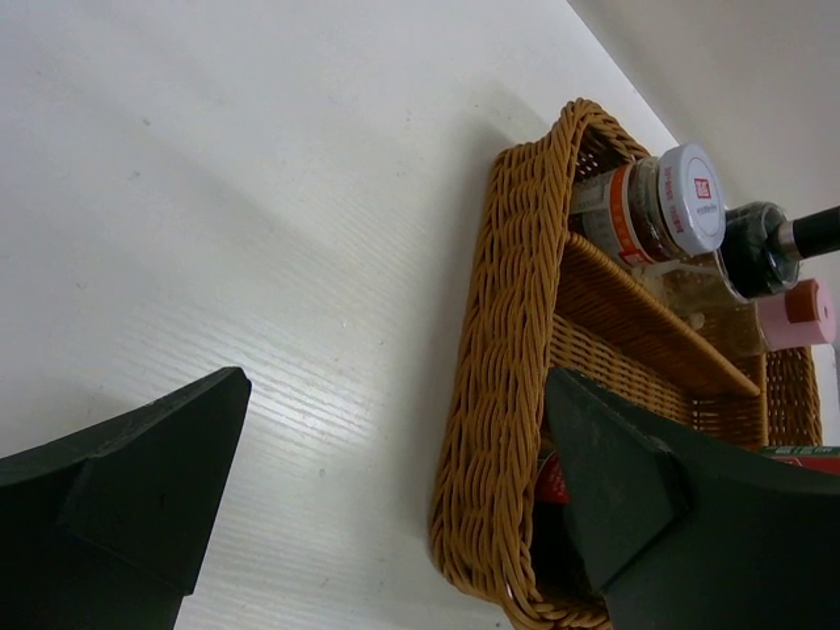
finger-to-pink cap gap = 32.9 centimeters
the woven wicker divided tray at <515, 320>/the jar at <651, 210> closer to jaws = the woven wicker divided tray
